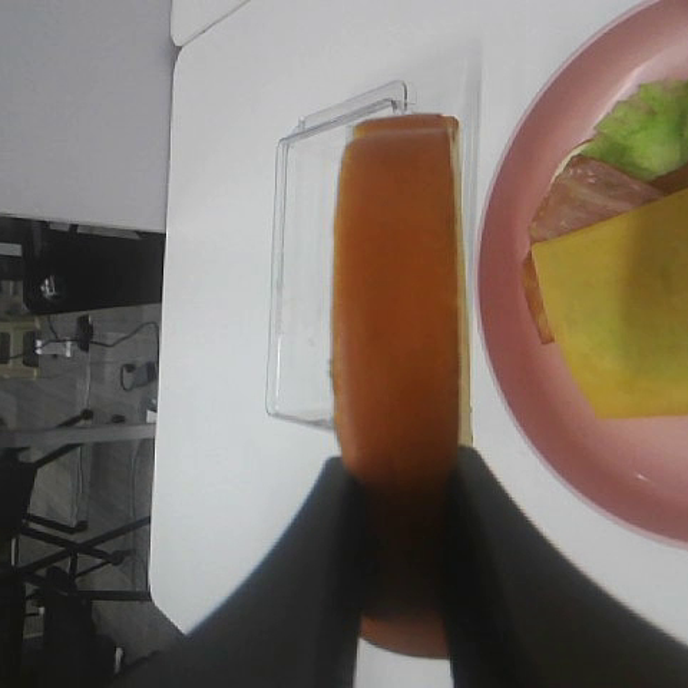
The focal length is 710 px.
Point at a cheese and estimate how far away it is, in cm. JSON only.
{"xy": [641, 287], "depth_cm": 27.3}
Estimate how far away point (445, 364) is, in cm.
9.8
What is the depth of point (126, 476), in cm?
296.1
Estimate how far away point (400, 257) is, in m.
0.099
